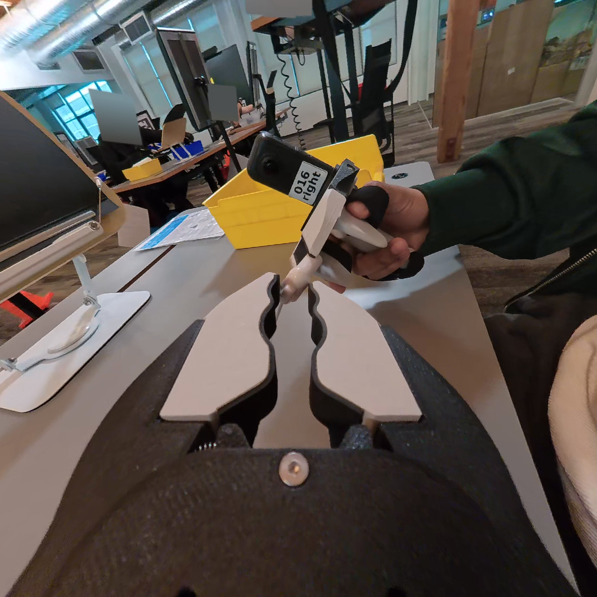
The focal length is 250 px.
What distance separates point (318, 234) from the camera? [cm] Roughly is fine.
15 cm
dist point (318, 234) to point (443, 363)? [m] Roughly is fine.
0.16 m
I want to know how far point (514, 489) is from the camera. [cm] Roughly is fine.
5 cm
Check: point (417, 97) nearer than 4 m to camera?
no
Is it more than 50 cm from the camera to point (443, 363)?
no
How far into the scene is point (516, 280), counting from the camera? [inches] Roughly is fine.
46 in
